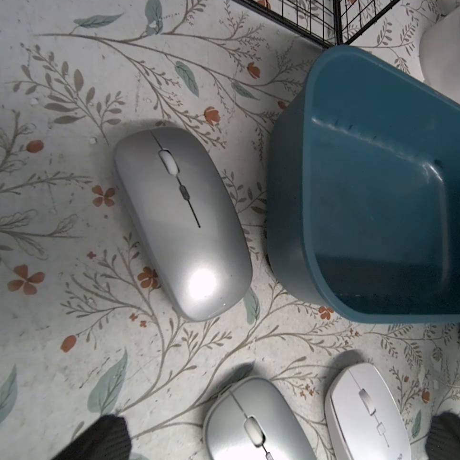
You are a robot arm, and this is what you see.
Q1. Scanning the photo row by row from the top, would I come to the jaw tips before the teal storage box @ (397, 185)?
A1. no

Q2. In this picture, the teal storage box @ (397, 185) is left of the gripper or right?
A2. right

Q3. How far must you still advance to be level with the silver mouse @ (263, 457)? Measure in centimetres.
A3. 5.4 centimetres

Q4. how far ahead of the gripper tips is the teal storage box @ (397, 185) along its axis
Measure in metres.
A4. 0.238 metres

